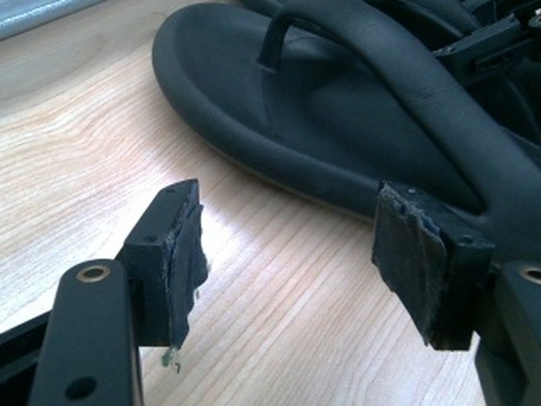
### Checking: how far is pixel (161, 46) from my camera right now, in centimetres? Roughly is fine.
18 cm.

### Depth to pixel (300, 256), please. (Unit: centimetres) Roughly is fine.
17 cm.

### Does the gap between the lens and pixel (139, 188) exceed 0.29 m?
No.

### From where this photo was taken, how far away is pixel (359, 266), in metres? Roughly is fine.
0.18 m.

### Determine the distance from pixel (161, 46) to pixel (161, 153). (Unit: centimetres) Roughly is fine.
5 cm.

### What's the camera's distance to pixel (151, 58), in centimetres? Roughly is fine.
20 cm.

